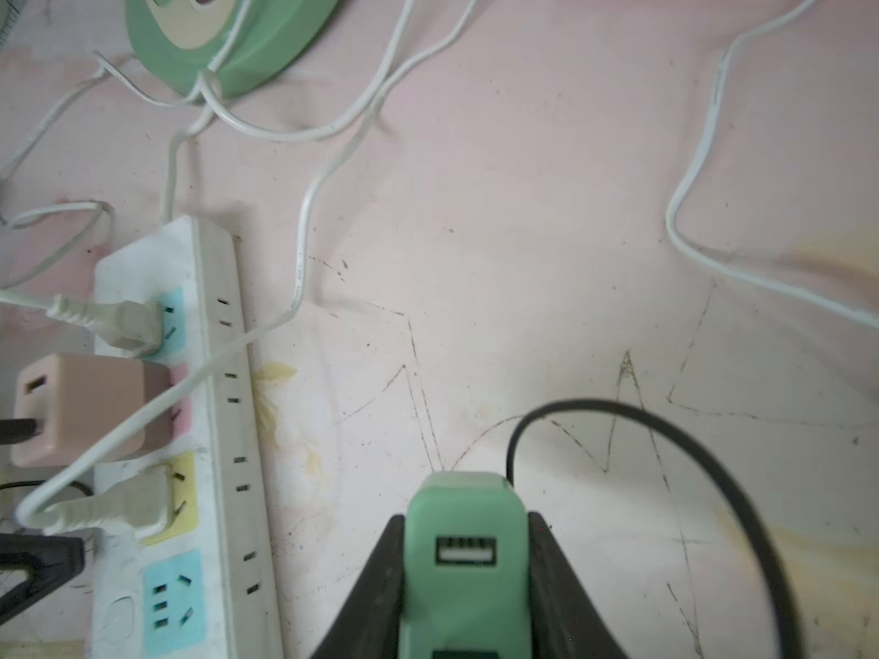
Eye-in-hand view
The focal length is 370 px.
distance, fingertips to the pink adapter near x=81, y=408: 17 centimetres
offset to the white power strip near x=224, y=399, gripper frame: left by 12 centimetres, then down by 3 centimetres, then forward by 9 centimetres
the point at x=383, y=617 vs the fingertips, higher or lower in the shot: lower
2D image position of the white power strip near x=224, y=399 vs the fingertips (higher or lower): higher
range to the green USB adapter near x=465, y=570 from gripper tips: 2 centimetres
